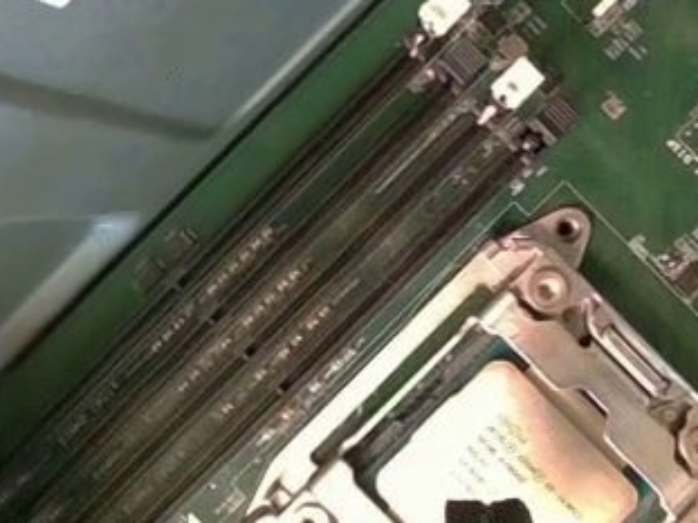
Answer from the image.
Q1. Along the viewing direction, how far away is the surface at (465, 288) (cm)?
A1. Somewhere near 18.7 cm.

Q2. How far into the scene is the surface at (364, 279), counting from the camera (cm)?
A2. That's 18.9 cm.

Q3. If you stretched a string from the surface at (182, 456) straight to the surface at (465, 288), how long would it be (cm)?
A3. Straight line: 7.1 cm.

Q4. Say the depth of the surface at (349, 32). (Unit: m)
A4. Approximately 0.189 m.

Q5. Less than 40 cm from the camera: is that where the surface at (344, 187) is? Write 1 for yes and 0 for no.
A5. 1

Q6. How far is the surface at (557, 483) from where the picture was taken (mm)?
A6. Estimated at 182 mm.

